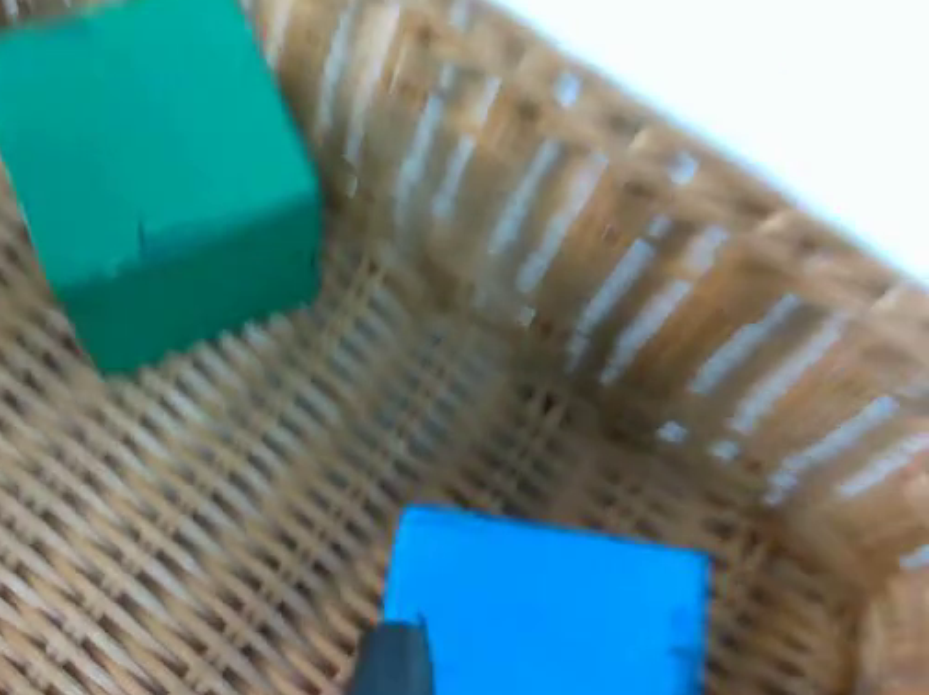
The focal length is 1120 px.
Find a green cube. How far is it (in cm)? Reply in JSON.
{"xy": [149, 146], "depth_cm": 19.6}
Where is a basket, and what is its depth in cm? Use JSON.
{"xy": [89, 589], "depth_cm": 22.8}
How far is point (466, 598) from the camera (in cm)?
17.8
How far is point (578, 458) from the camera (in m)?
0.24
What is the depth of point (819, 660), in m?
0.23
